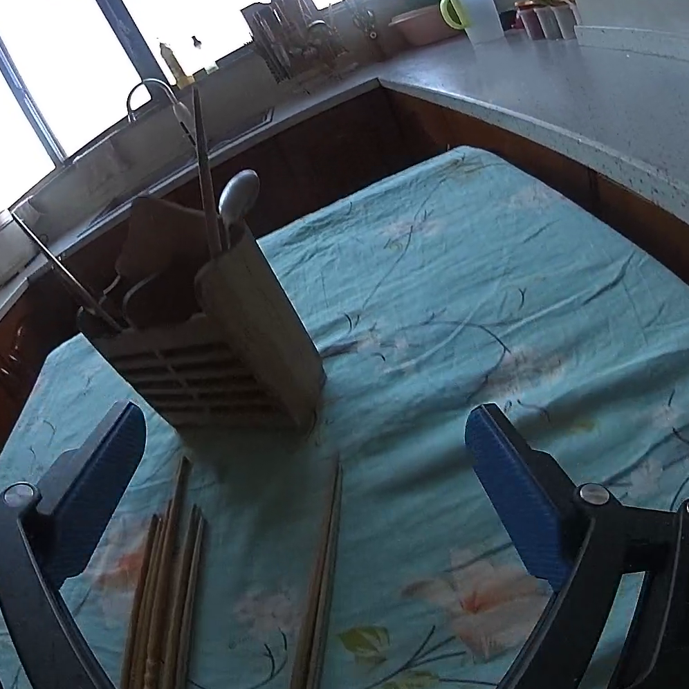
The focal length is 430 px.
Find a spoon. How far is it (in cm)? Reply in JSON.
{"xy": [240, 199], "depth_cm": 26.2}
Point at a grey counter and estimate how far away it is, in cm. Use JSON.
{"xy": [640, 102], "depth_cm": 32.2}
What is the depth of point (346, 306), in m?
0.388
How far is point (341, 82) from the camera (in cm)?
129.3
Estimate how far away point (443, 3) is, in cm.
90.6
